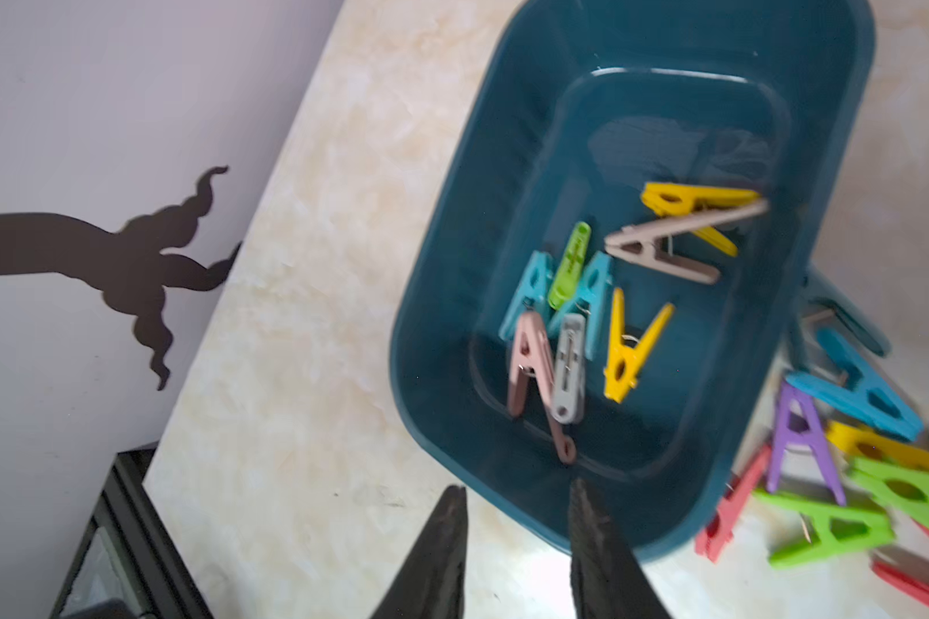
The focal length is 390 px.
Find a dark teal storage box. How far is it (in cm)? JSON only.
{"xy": [666, 44], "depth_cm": 21.5}
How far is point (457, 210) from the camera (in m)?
0.21
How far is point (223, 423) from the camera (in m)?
0.36
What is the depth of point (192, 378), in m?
0.40
